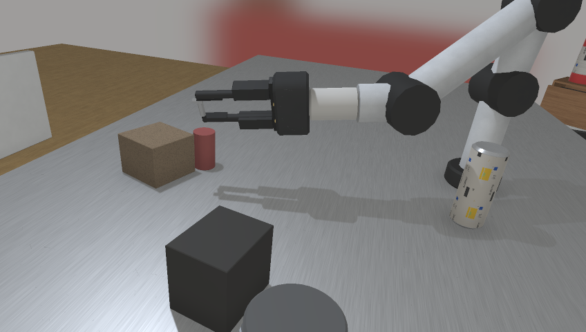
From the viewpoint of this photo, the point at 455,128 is 1.05 metres away.
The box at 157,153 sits 0.60 metres from the camera.
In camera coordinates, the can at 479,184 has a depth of 0.56 metres.
